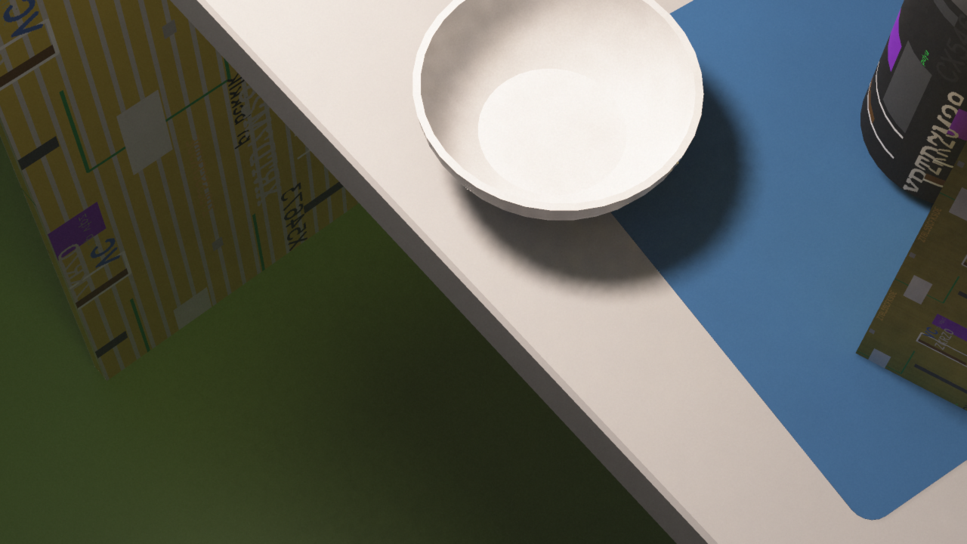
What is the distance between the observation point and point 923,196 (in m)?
0.664

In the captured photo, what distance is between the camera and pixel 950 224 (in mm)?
545

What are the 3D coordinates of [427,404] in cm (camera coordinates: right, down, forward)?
(-5.2, 12.3, 160.8)

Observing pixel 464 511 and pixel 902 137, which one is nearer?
pixel 902 137

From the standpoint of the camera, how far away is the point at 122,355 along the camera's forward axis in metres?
1.594

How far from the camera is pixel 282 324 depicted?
1.641 metres

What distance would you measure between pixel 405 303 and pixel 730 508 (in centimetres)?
105.7

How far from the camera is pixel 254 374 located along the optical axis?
1.616 meters

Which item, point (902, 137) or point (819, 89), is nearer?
point (902, 137)

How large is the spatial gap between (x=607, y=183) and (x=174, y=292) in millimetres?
967

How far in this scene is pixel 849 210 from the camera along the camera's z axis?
2.197ft

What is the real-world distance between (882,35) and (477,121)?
173 millimetres

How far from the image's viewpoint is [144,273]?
4.952ft

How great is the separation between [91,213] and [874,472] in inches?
35.12

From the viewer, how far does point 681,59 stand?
0.663 meters

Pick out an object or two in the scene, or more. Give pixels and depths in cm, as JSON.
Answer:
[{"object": "bowl", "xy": [557, 101], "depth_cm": 68.4}]

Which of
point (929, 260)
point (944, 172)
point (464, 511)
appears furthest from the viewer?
point (464, 511)

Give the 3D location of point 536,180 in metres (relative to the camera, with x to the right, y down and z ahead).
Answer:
(0.021, -0.035, 0.667)
